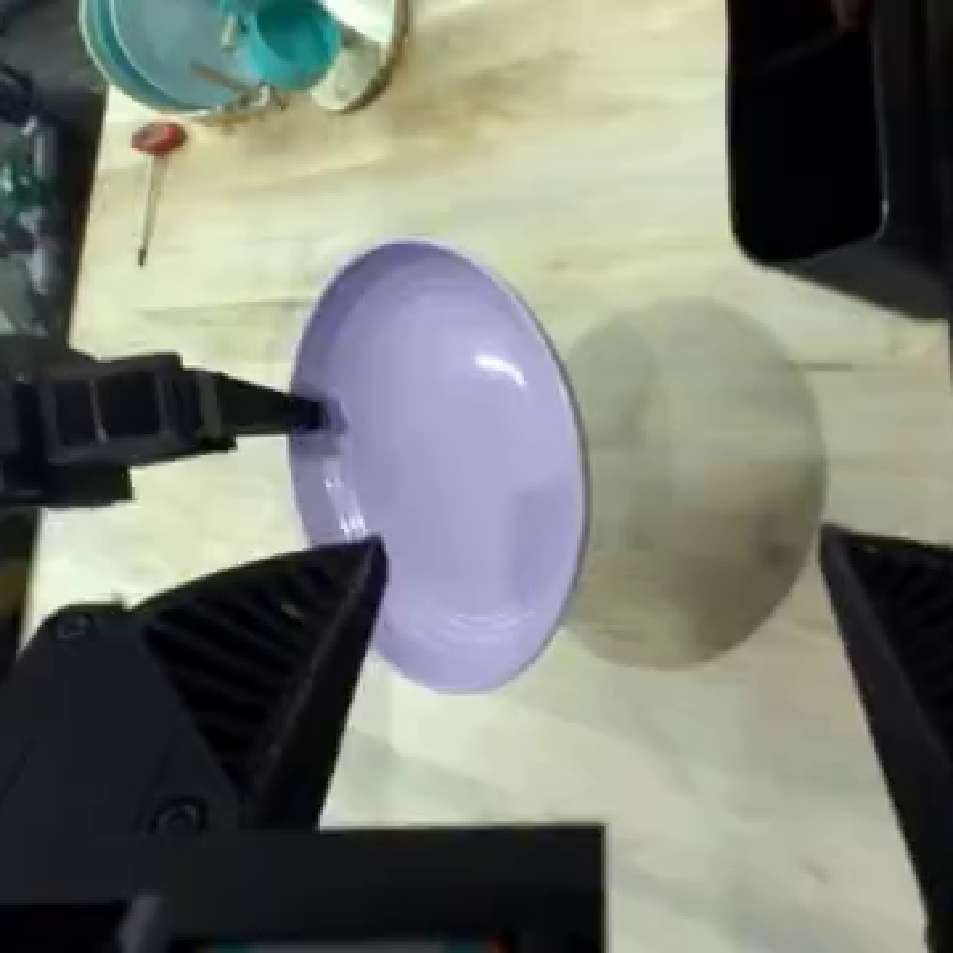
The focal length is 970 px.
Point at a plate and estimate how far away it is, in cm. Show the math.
Position in the image: (446, 472)
Edges: (438, 244), (438, 686)
Apparent span = 686 − 244 = 442 px
True span ≈ 16.9 cm
Distance from the camera = focal length × true span ÷ apparent span = 970 × 16.9 ÷ 442 = 37.1 cm
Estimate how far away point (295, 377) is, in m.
0.42
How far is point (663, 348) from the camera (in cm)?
47.9
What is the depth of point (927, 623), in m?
0.15
